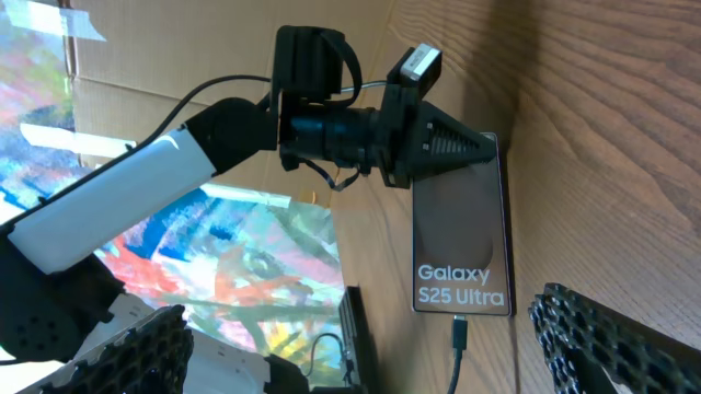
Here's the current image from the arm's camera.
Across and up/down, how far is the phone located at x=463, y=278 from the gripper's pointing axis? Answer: Right 9.6 centimeters, down 11.4 centimeters.
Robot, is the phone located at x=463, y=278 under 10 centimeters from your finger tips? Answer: No.
